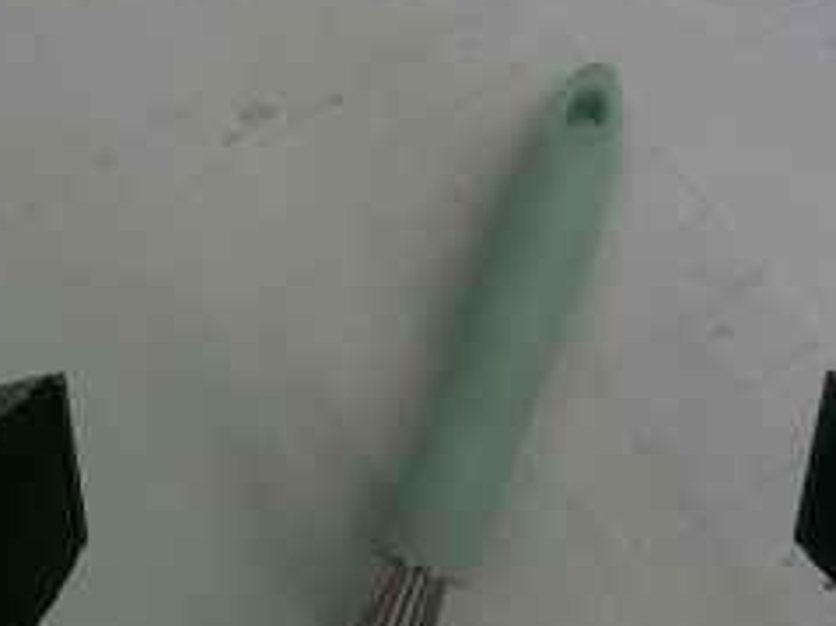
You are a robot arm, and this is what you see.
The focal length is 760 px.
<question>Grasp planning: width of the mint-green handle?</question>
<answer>2.2 cm</answer>
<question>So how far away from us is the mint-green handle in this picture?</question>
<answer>15.9 cm</answer>
